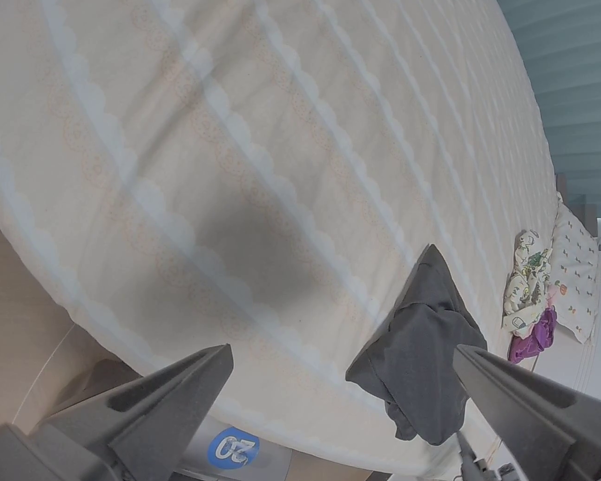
Prompt: What distance separates the point at (x=258, y=216) from the camera in millimeters? Digits only.
Response: 176

Prompt: Could you estimate how far the point at (x=308, y=338) is from the camera in millimeters? Digits only.
Response: 200

Prompt: How far off is the point at (x=384, y=443) from whoever took this picture in millimeters? Digits only.
Response: 267

